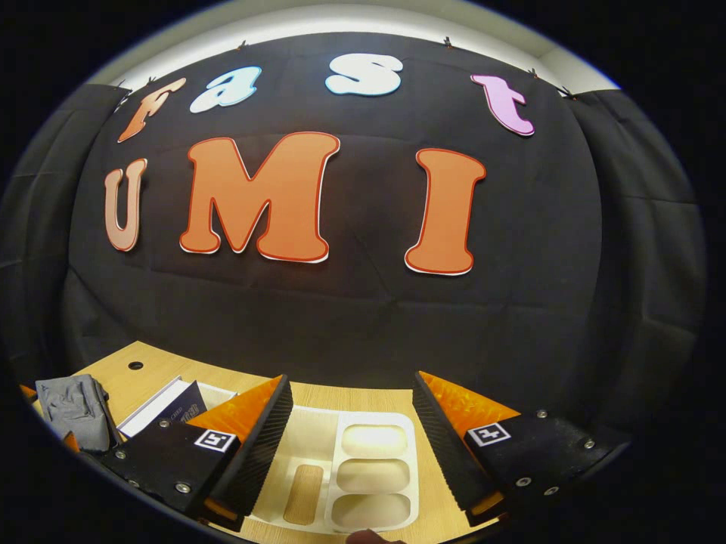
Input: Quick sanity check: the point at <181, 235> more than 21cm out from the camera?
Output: yes
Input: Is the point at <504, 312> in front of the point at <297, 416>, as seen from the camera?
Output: no
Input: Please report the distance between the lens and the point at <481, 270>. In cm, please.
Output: 53.0cm
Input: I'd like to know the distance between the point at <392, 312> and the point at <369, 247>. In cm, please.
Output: 17.6cm
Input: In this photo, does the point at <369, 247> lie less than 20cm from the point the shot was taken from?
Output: no
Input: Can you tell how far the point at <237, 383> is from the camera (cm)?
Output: 54.2cm
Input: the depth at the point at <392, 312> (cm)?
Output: 54.4cm
